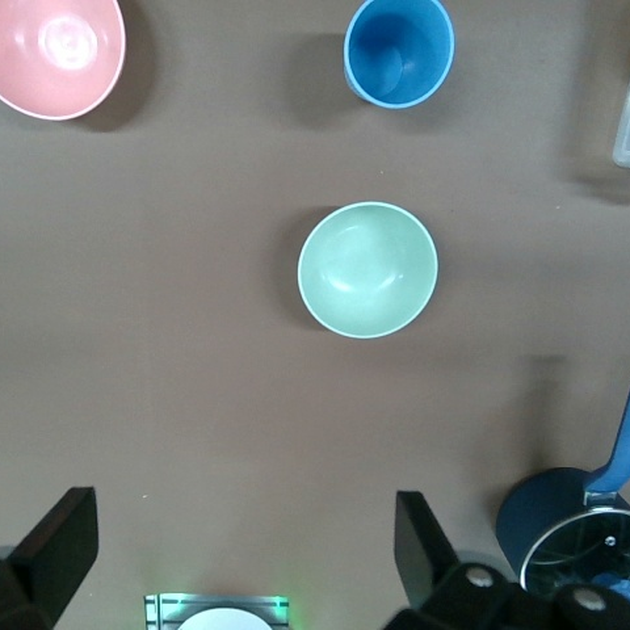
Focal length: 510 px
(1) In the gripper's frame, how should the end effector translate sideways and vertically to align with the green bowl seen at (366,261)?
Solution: 102 mm right, 74 mm up.
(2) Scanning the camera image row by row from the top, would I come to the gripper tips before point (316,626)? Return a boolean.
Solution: True.
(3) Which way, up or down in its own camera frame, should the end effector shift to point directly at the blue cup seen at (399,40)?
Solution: Up.
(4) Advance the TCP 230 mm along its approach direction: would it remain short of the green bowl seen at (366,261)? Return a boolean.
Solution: True
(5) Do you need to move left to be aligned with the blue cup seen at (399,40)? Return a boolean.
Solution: False
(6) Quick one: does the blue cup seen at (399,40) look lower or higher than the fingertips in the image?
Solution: Higher.
